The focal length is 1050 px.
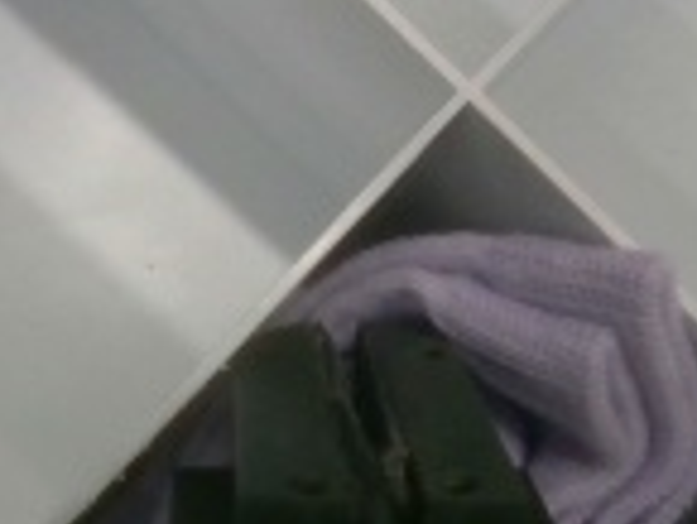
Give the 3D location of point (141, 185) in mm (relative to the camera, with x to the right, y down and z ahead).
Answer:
(-29, -11, 144)

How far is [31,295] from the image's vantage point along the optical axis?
0.139 m

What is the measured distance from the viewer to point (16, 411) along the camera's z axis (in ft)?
0.448

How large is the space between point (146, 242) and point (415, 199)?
0.043 meters

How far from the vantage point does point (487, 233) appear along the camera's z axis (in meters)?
0.102

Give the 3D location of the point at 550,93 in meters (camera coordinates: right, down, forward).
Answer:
(0.028, -0.024, 0.157)

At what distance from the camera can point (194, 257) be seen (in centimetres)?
14.4

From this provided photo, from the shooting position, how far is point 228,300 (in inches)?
5.66

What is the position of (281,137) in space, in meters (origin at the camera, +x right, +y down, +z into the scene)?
(-0.009, -0.017, 0.143)

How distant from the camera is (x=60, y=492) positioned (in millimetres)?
136

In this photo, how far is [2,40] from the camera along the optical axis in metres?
0.144

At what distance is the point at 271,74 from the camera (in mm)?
128

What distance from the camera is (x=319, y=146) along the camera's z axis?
0.444ft
